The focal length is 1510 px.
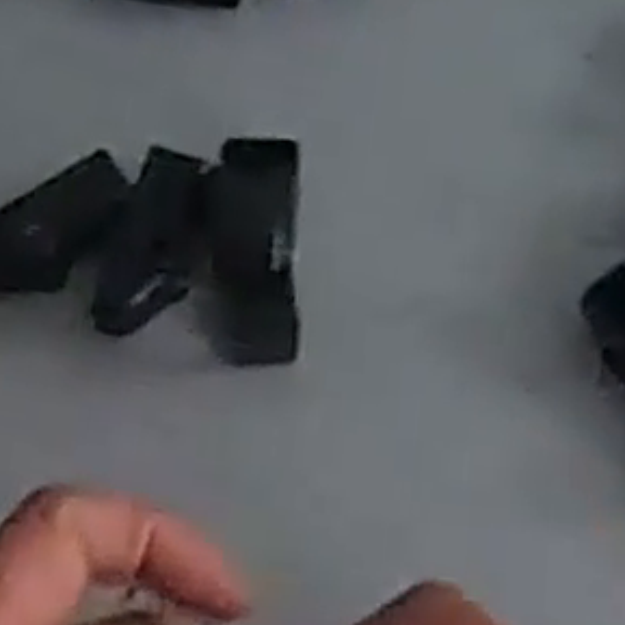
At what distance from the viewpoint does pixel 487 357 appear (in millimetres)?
395

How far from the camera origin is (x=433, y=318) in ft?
1.319

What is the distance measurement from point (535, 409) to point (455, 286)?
0.136 ft

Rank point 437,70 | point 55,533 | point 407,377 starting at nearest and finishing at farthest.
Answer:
point 55,533 → point 407,377 → point 437,70

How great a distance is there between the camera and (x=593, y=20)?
442mm

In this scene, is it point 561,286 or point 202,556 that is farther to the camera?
point 561,286

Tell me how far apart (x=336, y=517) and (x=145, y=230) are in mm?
90

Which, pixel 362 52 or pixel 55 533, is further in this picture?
pixel 362 52

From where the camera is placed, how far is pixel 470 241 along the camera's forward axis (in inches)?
16.22

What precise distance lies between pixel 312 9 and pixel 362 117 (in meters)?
0.040

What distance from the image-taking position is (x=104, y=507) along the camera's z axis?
30.8 cm

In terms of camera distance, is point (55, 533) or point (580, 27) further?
point (580, 27)

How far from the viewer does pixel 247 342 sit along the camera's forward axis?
39.8 centimetres

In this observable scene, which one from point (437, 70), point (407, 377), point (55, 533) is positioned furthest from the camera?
point (437, 70)

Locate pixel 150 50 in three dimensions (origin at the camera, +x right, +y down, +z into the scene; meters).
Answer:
(-0.047, -0.076, 0.434)

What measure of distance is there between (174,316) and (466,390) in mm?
78

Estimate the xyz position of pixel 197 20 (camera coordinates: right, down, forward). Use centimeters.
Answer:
(-3.4, -8.6, 44.0)

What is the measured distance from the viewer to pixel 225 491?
1.256 feet

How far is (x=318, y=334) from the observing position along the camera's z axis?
402 mm

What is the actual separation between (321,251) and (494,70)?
78 mm

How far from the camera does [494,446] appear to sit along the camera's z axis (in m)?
0.383

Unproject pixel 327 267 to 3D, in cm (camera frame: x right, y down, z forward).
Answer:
(0.4, -1.2, 41.1)

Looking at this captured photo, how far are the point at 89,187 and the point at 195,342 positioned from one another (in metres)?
0.050
